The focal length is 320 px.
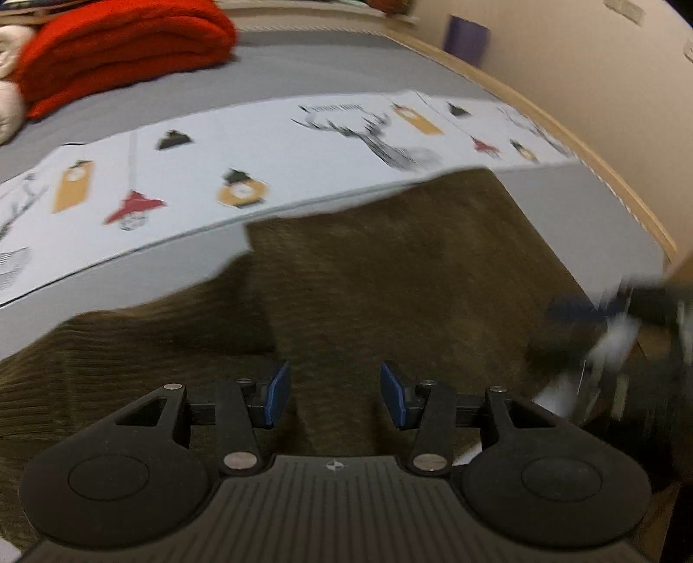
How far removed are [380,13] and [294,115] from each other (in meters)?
1.156

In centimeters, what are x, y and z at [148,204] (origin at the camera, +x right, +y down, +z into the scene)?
(-21.7, -9.8, 31.6)

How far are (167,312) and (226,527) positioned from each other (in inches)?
7.21

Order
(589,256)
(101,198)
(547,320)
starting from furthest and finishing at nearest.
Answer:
(589,256), (101,198), (547,320)

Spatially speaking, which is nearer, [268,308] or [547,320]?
[268,308]

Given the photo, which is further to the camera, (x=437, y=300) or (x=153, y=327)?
(x=437, y=300)

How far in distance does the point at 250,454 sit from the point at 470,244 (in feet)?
0.789

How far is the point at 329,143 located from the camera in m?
0.439

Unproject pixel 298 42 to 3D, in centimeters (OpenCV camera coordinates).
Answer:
(-13.2, -83.1, 84.6)

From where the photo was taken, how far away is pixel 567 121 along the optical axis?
36.65 inches

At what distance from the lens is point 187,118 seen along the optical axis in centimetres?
44.4

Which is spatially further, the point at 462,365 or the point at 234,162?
the point at 234,162

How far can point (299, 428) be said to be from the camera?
0.170 m

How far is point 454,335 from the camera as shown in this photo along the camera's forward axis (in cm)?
21.0

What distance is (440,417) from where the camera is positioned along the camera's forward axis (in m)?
0.079

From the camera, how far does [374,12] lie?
41.40 inches

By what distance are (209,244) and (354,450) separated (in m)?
0.231

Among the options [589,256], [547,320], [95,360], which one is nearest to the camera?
[95,360]

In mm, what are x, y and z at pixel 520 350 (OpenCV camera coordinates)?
(136, 45, 211)

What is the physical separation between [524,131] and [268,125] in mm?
659

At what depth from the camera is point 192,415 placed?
8.8 cm

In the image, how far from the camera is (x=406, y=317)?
8.34 inches

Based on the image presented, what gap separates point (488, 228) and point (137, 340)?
0.965 ft
